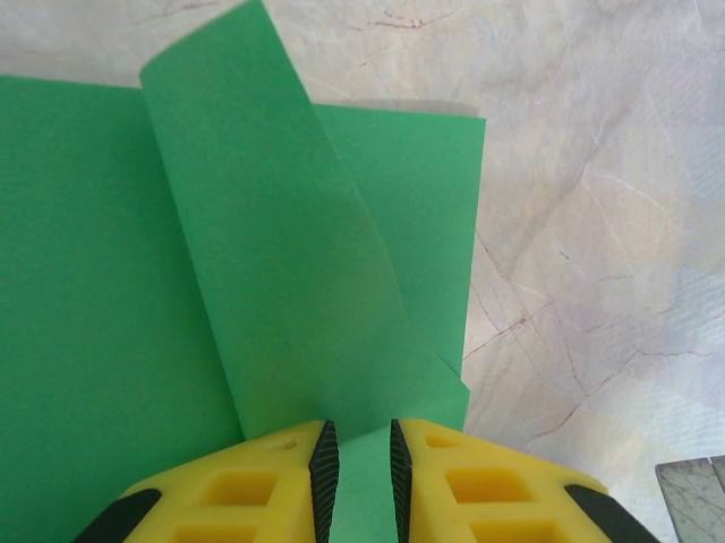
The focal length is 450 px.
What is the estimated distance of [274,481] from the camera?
0.219 ft

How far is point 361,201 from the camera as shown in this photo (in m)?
0.082

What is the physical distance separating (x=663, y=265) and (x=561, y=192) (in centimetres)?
8.1

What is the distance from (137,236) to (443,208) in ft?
0.197

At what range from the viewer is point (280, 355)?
80mm

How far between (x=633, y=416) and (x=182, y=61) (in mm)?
210

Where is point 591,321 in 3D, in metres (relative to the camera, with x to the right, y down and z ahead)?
(0.078, 0.016, 0.147)

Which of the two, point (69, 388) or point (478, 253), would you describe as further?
point (478, 253)

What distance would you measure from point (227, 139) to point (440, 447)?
0.060 meters

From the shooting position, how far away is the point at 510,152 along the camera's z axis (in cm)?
10.5

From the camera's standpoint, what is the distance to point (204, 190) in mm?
66

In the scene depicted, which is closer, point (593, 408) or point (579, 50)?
point (579, 50)

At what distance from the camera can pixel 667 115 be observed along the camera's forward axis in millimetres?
144

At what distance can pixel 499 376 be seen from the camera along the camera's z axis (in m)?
0.123

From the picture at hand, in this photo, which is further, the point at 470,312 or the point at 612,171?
the point at 612,171

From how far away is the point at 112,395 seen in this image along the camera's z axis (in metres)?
0.067

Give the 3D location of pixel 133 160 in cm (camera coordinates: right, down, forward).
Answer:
(-3.1, -1.6, 6.1)
